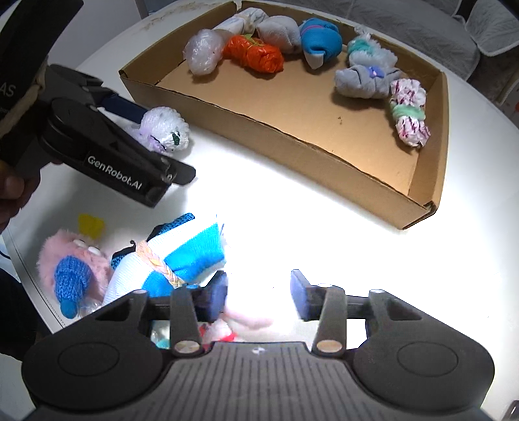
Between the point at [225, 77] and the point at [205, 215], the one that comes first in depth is the point at [205, 215].
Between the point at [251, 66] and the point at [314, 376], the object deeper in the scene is the point at [251, 66].
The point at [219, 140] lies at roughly 187 millimeters from the camera.
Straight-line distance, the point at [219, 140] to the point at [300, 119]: 73 millimeters.
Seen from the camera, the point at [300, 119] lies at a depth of 195 millimeters.
